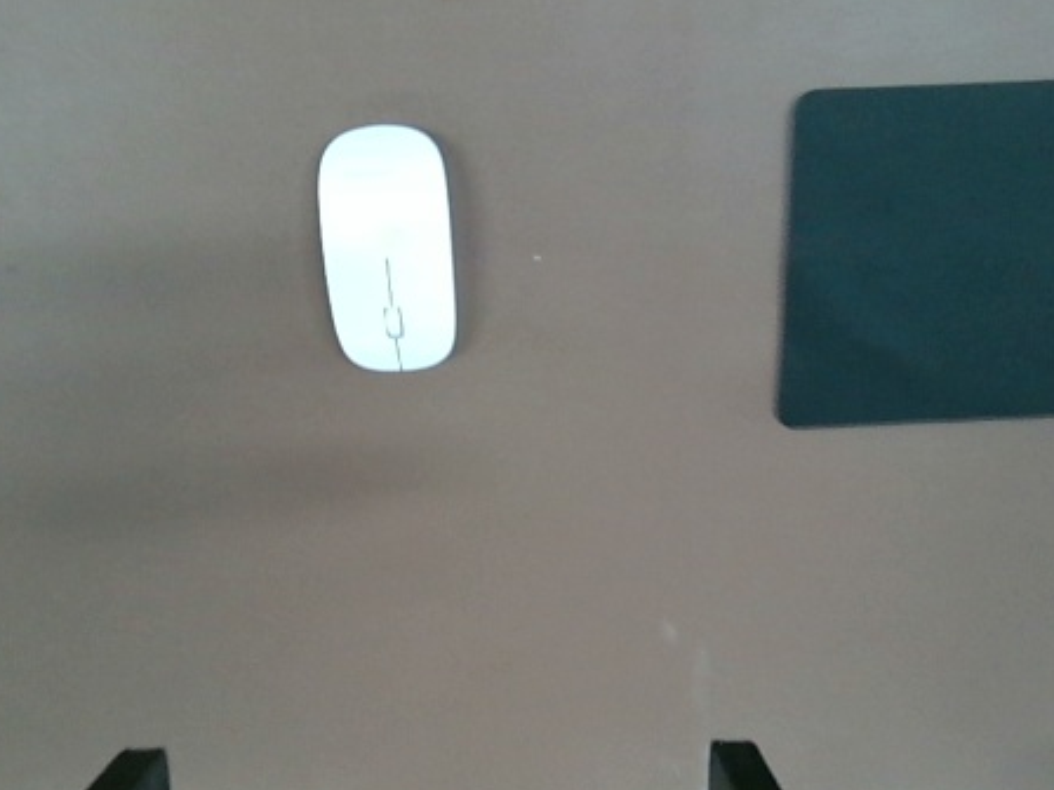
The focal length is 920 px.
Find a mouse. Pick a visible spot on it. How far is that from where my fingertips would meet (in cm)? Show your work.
Where the fingertips would meet: pixel (444, 761), depth ≈ 16.4 cm
Mouse: pixel (382, 177), depth ≈ 41.4 cm
Ahead = object depth − fingertip depth = 41.4 − 16.4 = 25.0 cm
Right of the fingertips ≈ -4.4 cm
Down from the fingertips ≈ -17.1 cm
Total distance = √(ahead² + right² + down²) = √(25.0² + (-4.4)² + (-17.1)²) = 30.6 cm
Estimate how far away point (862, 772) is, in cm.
53.5
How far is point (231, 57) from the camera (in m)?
0.400
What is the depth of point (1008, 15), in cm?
40.1
